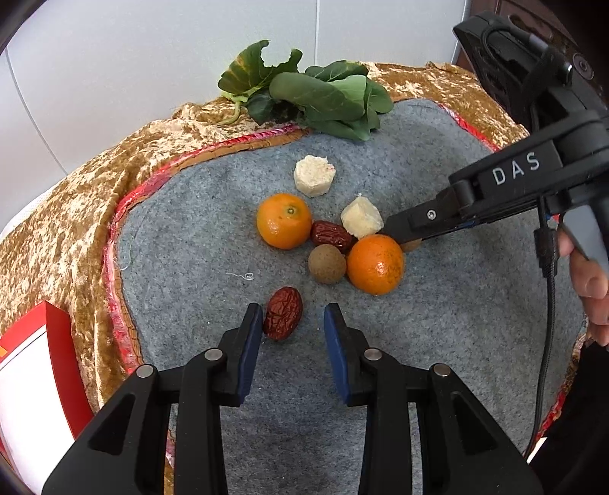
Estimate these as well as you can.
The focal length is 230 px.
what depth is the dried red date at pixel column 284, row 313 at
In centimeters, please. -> 11.9 cm.
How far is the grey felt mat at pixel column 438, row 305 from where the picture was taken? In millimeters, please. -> 121 mm.
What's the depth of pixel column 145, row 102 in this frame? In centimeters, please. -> 20.4 cm.
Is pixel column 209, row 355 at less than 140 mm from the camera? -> Yes.
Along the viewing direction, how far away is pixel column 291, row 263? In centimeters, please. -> 14.5 cm.
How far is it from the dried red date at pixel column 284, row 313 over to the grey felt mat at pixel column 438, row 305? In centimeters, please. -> 9.4 cm.
